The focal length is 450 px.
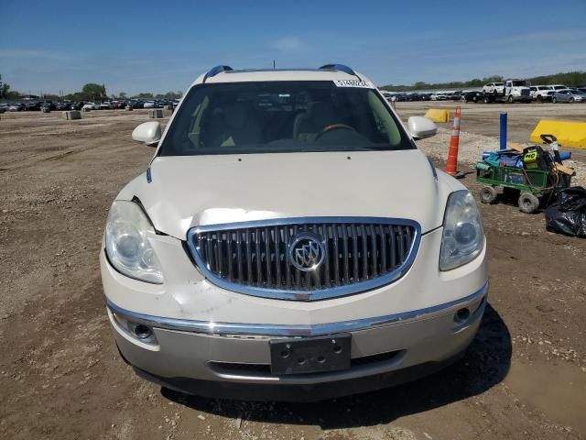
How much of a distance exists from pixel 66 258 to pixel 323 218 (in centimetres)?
365

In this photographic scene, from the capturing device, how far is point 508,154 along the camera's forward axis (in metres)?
6.48

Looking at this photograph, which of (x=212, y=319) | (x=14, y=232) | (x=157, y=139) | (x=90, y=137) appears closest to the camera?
(x=212, y=319)

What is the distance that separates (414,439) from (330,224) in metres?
1.13

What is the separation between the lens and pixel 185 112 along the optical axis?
3.30 m

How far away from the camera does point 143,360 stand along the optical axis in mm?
2062

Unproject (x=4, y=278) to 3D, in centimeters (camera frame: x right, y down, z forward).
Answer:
(-271, 54, 418)

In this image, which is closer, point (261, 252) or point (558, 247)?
point (261, 252)

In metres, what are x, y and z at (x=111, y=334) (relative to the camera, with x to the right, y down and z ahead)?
(-1.28, 0.81, 3.15)

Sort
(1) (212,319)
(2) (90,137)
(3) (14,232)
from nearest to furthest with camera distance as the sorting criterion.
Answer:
(1) (212,319) → (3) (14,232) → (2) (90,137)

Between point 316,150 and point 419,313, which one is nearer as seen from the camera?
point 419,313

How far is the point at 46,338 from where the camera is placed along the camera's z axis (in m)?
3.14

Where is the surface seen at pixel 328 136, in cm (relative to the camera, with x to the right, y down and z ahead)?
(25, -60, 319)

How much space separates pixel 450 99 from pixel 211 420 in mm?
70638

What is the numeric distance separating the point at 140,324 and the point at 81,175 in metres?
8.66

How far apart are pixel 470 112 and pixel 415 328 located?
32.8m

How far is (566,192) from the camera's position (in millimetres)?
5254

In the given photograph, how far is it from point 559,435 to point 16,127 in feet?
102

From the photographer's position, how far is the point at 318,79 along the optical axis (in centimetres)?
359

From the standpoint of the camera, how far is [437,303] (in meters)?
1.99

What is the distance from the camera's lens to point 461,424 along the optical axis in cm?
222

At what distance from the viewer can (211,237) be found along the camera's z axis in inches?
78.2

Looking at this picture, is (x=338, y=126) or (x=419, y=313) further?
(x=338, y=126)
